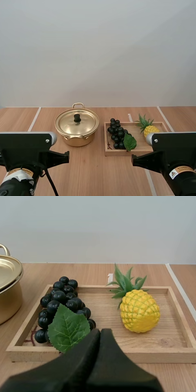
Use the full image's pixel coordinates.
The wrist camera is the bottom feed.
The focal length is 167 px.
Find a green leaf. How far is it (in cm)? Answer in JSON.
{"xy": [68, 329], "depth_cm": 21.9}
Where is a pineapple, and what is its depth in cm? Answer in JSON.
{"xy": [140, 311], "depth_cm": 23.4}
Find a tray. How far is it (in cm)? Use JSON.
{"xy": [183, 328], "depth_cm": 26.4}
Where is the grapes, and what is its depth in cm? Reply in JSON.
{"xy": [61, 299], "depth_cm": 24.9}
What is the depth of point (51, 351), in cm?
21.9
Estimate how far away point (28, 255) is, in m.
0.47
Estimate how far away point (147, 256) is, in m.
0.48
